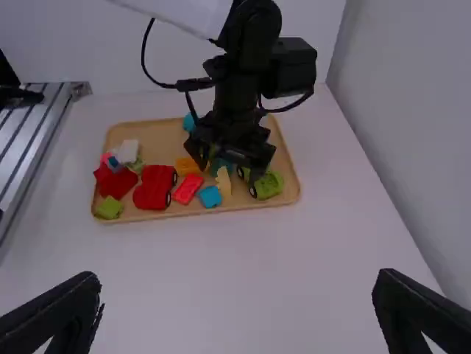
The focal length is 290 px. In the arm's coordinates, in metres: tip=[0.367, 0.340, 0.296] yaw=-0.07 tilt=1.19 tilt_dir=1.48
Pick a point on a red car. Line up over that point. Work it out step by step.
Red car: pixel (152, 195)
Spot straight below the gripper: below the image
Offset right in the image ≈ -0.138 m
Offset up in the image ≈ 0.280 m
Image right, in the arm's axes = (cos(yaw), sin(yaw)) = (cos(-0.07), sin(-0.07)) = (0.998, -0.070)
Image up, in the arm's axes = (-sin(yaw), cos(yaw)) = (0.070, 0.998)
Move = offset right × image right + offset up × image up = -0.138 × (0.998, -0.070) + 0.280 × (0.070, 0.998) = (-0.118, 0.289) m
Target = tip + move = (0.367, 0.340) + (-0.118, 0.289) = (0.249, 0.629) m
Distance to move = √((-0.118)² + 0.289²) = 0.312 m
Lined up to begin with (within 0.02 m)? 0.312 ≥ 0.02, so no
